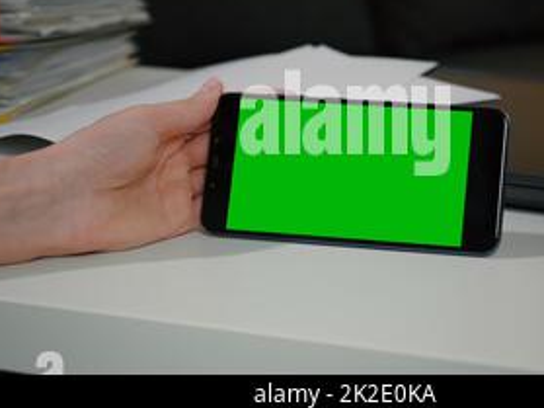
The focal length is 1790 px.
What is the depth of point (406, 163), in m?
0.930
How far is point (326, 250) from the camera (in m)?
0.915
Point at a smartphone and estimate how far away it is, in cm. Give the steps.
Position in the image: (357, 172)
Edge pixels: (209, 164), (502, 180)
Apparent size = √((502 - 209)² + (180 - 164)²) = 293 px
Actual size ≈ 15.2 cm
Distance = focal length · actual size / apparent size = 1790 · 15.2 / 293 = 92.9 cm
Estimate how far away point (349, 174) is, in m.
0.935
